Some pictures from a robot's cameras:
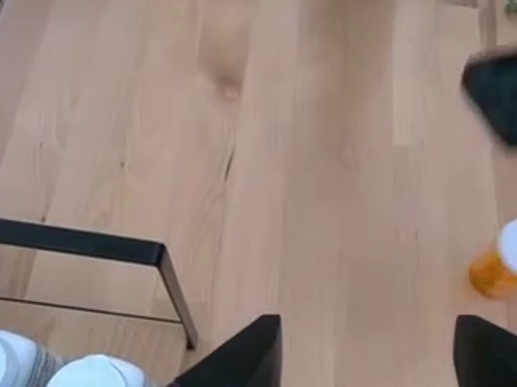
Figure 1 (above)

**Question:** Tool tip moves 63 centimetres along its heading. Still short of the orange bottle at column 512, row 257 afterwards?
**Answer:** No

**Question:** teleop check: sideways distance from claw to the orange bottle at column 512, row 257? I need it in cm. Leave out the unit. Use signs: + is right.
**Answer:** +13.3

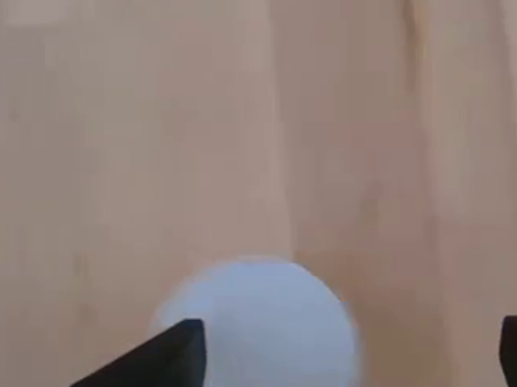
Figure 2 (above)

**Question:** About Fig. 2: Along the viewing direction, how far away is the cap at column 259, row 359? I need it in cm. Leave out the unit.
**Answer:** 11.4

